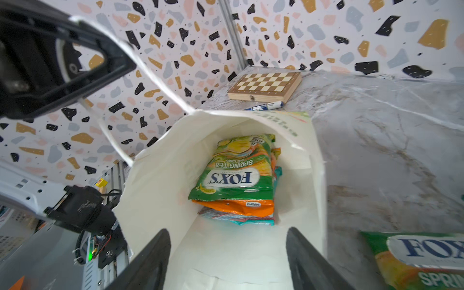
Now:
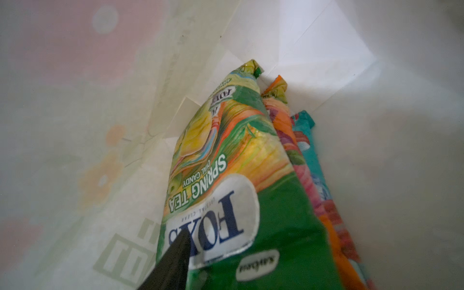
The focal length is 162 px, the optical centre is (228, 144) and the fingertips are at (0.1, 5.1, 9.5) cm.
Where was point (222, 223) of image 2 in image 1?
[243, 178]
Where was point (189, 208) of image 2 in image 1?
[227, 170]
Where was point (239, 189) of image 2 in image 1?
[254, 172]
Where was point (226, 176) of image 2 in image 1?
[250, 167]
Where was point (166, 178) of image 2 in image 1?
[211, 151]
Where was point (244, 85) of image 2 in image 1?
[267, 142]
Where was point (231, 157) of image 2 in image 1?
[255, 163]
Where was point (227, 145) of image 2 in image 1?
[254, 158]
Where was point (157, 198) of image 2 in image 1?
[206, 157]
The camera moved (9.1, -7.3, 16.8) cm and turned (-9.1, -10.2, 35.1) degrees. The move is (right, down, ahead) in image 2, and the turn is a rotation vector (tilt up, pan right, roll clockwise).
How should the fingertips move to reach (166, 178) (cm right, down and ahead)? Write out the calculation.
In image 1: (211, 151)
Lens distortion: small
Corrected for the turn = (211, 151) rotated by (9.1, 10.2, -35.1) degrees = (238, 127)
Parallax in x = 238 − 166 = 72 px
Pixels from centre = 238 − 228 = 10 px
Depth = (focal length × move right − pixels from centre × move ahead) / parallax = (162 × 9.1 − 10 × 16.8) / 72 = (1474.2 − 168) / 72 = 1306.2 / 72 = 18.1 cm
Right of the camera ≈ -7.0 cm
Down from the camera ≈ 3.5 cm
From the fingertips = (right, down, depth) − fingertips = (-7.0, 3.5, 18.1) − (0.1, 5.1, 9.5) = (-7.1, -1.6, 8.6) cm
Between the fingers? no
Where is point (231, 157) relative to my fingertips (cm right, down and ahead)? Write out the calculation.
In image 1: (255, 163)
Lens distortion: small
Corrected for the turn = (255, 163) rotated by (9.1, 10.2, -35.1) degrees = (283, 110)
Parallax in x = 283 − 231 = 52 px
Pixels from centre = 283 − 228 = 55 px
Depth = (focal length × move right − pixels from centre × move ahead) / parallax = (162 × 9.1 − 55 × 16.8) / 52 = (1474.2 − 924) / 52 = 550.2 / 52 = 10.6 cm
Right of the camera = (x − centre x) × depth / focal length = (231 − 228) × 10.6 / 162 = 0.2 cm
Down from the camera = (y − centre y) × depth / focal length = (157 − 144) × 10.6 / 162 = 0.9 cm
From the fingertips = (right, down, depth) − fingertips = (0.2, 0.9, 10.6) − (0.1, 5.1, 9.5) = (0.1, -4.2, 1.1) cm
Between the fingers? no
